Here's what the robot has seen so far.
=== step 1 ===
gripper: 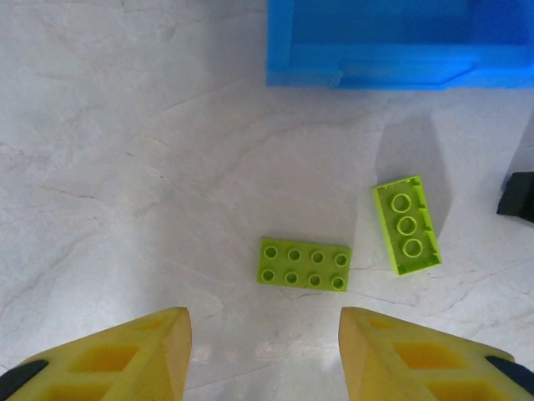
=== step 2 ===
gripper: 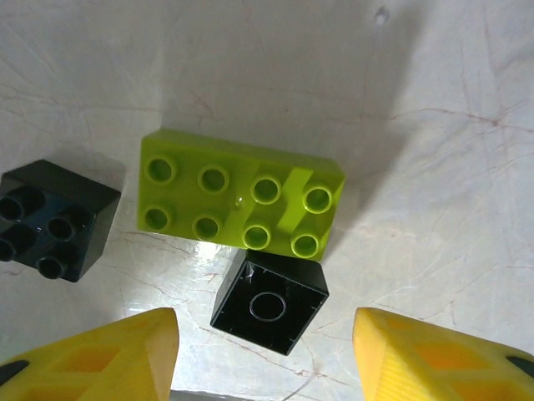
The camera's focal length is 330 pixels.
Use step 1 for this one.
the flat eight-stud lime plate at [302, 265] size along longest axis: 2.5 inches.
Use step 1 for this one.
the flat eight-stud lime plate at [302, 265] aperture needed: 1.2 inches.
